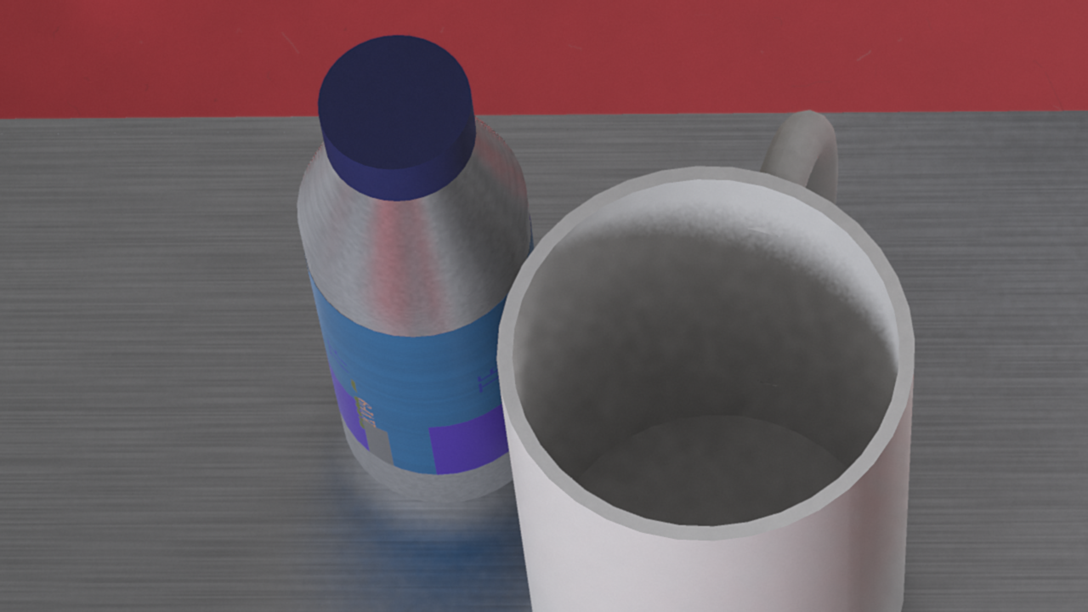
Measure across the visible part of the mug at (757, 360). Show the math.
Actual size: about 8.1 cm
Edges: (497, 360), (914, 360)
Size in pixels = 914 - 497 = 417 px
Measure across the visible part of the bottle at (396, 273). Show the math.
Actual size: about 4.6 cm
Edges: (313, 291), (533, 245)
Size in pixels = sqrt((533 - 313)^2 + (291 - 245)^2) = 225 px
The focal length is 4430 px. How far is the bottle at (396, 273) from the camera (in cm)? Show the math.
Distance = focal length * actual size / size in pixels = 4430 * 4.6 / 225 = 90.6 cm
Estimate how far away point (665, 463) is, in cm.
96.8
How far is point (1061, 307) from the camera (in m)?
0.984
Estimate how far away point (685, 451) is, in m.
0.969
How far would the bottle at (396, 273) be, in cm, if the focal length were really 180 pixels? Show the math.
Distance = focal length * actual size / size in pixels = 180 * 4.6 / 225 = 3.7 cm
